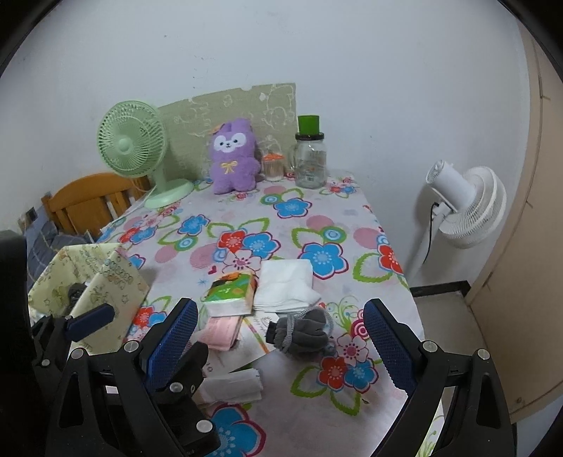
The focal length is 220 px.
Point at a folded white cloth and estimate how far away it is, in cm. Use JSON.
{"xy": [285, 285], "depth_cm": 26.4}
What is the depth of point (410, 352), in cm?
6.2
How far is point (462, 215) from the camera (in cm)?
46.8
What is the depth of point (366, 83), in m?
0.469
